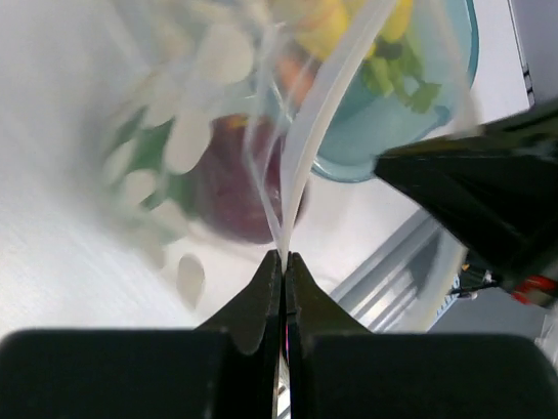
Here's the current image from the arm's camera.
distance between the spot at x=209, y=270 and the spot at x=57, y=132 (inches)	7
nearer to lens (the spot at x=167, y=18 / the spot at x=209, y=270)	spot at x=167, y=18
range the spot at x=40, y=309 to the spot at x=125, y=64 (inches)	8
